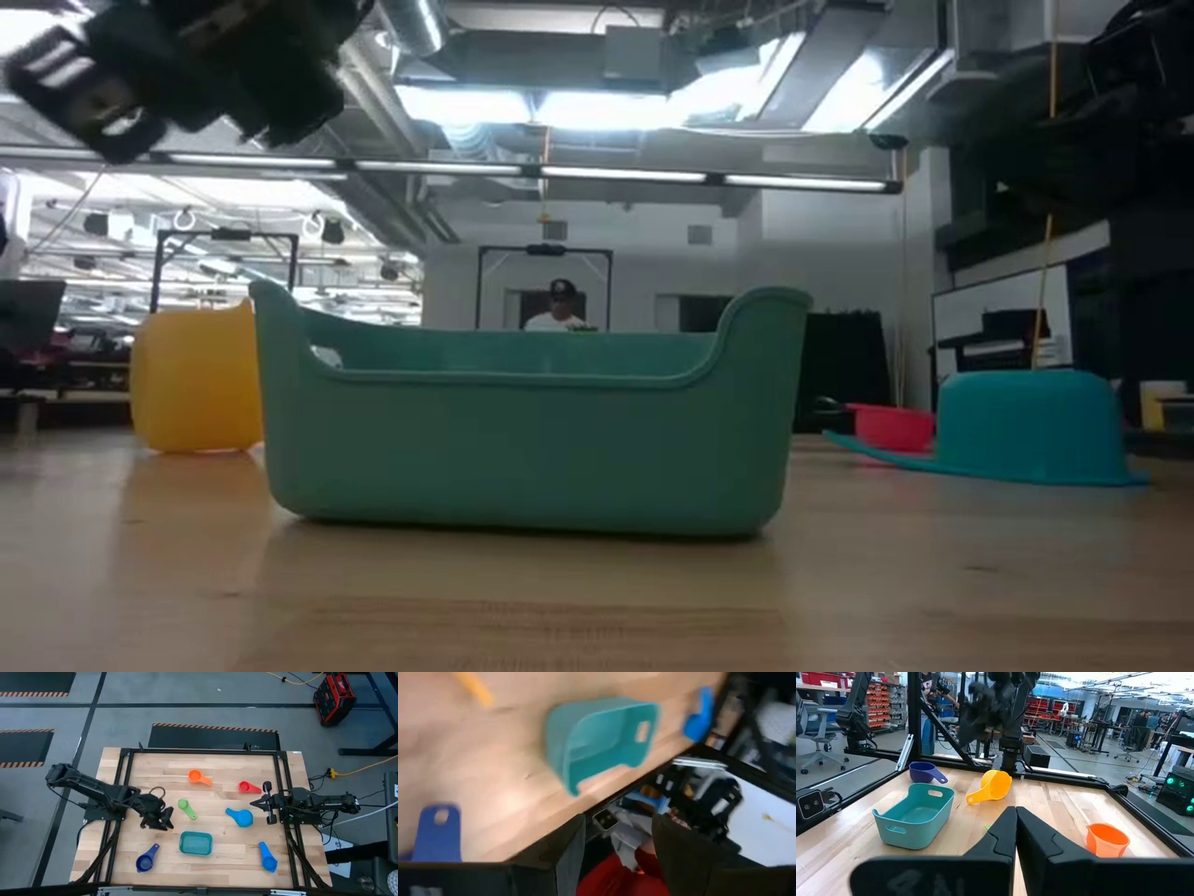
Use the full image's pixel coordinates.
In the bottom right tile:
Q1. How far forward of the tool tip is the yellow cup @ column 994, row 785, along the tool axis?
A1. About 39.8 centimetres

